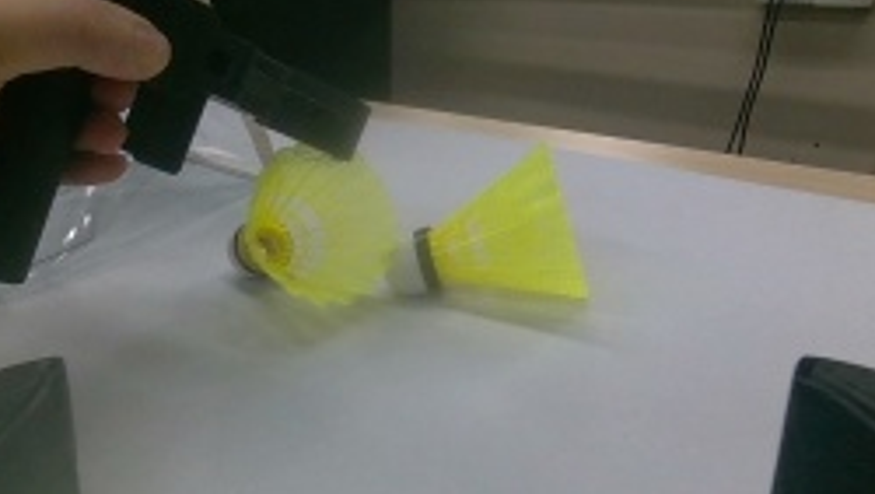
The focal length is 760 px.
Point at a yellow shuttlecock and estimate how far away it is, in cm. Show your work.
Pixel: (316, 236)
Opposite edges: (255, 196), (390, 255)
Size in the image = √((390 − 255)² + (255 − 196)²) = 147 px
Actual size ≈ 5.9 cm
Distance = focal length × actual size ÷ size in the image = 760 × 5.9 ÷ 147 = 30.5 cm
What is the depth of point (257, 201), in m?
0.301
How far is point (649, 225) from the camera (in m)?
0.370
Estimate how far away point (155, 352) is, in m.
0.302
